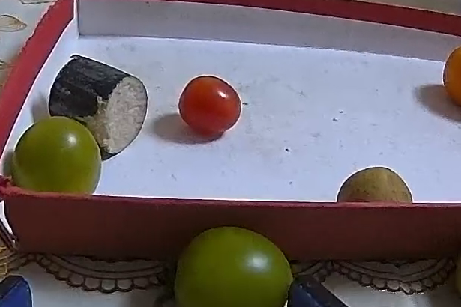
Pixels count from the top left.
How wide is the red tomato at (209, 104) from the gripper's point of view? 0.026 m.
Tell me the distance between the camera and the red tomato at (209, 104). 0.241 m.
